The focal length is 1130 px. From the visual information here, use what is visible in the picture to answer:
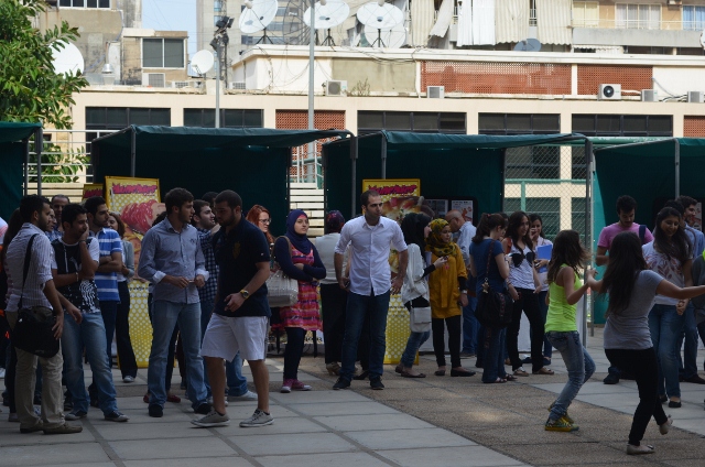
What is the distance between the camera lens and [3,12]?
60.0 ft

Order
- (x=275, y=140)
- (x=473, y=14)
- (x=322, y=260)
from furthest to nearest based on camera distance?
(x=473, y=14)
(x=275, y=140)
(x=322, y=260)

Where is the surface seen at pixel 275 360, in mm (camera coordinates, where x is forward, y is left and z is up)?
(12984, 879, -1460)

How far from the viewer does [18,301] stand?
27.0 ft

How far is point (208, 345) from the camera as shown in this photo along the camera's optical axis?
8578 millimetres

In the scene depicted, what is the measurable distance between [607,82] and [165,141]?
44.0 m

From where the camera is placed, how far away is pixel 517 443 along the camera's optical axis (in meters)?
8.14

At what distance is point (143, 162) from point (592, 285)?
8.28 m

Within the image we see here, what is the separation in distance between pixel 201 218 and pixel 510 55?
44.0 m

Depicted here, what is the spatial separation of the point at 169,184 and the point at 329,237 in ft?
14.0

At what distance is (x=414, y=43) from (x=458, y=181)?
48.9 meters

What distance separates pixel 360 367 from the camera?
486 inches

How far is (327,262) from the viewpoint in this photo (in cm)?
1130

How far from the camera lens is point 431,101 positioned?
4953 centimetres

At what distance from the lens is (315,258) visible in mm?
10648

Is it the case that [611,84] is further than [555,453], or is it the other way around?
[611,84]

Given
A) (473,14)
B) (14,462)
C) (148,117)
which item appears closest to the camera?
(14,462)

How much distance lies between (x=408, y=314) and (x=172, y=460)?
5587 millimetres

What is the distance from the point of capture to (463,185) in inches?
596

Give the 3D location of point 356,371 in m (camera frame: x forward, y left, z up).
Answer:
(11.84, -0.04, -1.45)

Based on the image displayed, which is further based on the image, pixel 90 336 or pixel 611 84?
pixel 611 84

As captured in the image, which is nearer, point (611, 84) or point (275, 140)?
point (275, 140)

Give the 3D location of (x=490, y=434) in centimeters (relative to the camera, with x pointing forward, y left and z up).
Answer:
(849, -104, -151)
